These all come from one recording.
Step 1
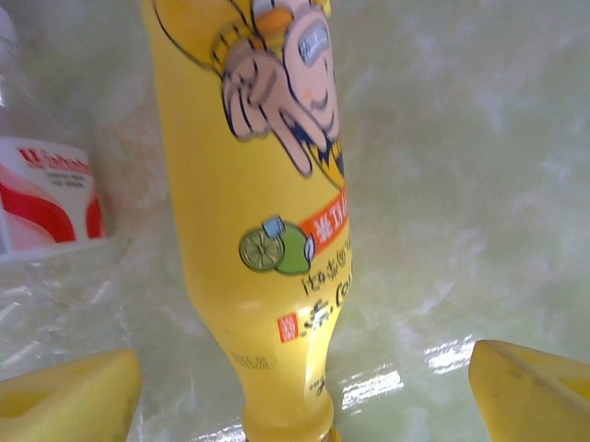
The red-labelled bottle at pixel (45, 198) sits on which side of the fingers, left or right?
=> Left, I think.
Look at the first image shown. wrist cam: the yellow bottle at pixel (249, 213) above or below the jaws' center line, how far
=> Target offset 27 mm up.
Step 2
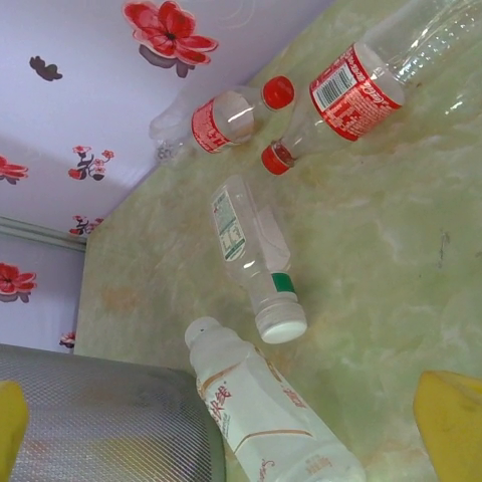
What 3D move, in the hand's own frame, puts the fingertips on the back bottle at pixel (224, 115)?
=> 12 mm right, 16 mm up and 390 mm forward in the hand's frame.
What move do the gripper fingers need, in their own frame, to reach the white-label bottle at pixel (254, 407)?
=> Approximately 30 mm right, 160 mm down and 141 mm forward.
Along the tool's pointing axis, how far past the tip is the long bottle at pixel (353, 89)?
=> Close to 240 mm.
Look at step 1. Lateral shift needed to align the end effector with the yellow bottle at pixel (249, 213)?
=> Approximately 17 mm left.
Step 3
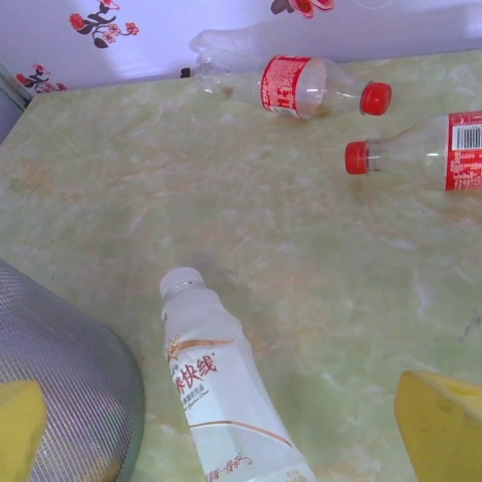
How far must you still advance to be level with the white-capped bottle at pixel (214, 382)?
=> 137 mm.
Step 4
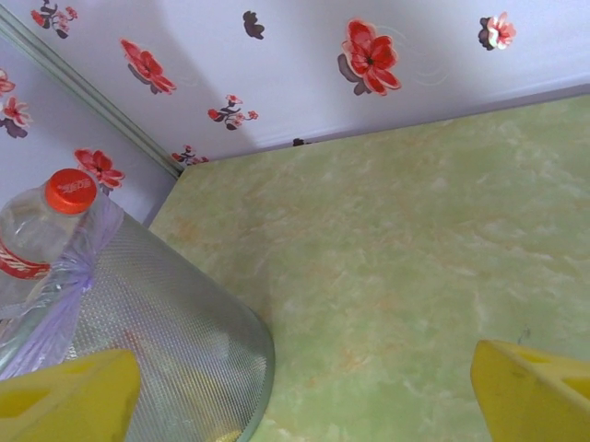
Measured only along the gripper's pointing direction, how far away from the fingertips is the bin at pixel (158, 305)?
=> Roughly 175 mm.
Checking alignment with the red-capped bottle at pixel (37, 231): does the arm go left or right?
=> For the red-capped bottle at pixel (37, 231), it's left.
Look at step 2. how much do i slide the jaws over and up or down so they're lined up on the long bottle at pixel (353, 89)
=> Go 104 mm right and 54 mm up.
